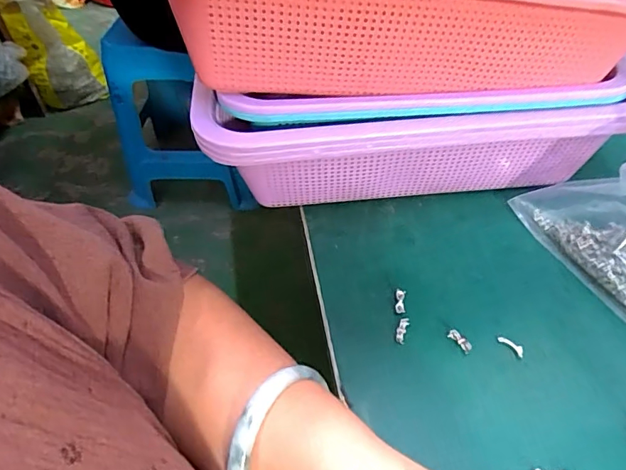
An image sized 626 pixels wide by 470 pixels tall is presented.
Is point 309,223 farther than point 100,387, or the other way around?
point 309,223

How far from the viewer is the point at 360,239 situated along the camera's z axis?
0.329 m

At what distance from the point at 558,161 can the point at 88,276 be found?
11.90 inches

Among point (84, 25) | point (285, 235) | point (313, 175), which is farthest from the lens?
point (84, 25)

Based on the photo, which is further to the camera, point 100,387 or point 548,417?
point 548,417

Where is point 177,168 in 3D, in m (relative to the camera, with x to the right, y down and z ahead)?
(-0.355, -0.179, 1.240)

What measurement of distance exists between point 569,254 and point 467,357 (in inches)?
4.39

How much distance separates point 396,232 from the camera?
0.335 m

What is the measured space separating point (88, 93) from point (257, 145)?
5.316ft

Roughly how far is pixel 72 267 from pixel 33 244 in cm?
1.9

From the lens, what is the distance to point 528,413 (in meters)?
0.252

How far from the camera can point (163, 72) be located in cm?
104.9

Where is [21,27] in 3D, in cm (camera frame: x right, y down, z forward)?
(-86.9, -62.2, 138.4)

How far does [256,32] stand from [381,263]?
167 mm

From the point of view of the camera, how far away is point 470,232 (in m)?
0.329

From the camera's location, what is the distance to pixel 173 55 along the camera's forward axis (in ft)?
3.286

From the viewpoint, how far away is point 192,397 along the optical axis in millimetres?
235

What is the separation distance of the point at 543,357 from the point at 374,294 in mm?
103

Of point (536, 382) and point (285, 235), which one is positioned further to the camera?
point (285, 235)

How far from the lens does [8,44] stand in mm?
1358

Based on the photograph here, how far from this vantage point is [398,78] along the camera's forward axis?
266 millimetres

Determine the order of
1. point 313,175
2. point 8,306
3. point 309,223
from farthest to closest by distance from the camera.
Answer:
point 309,223 → point 313,175 → point 8,306

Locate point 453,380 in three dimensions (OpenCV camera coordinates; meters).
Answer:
(0.079, 0.080, 0.265)
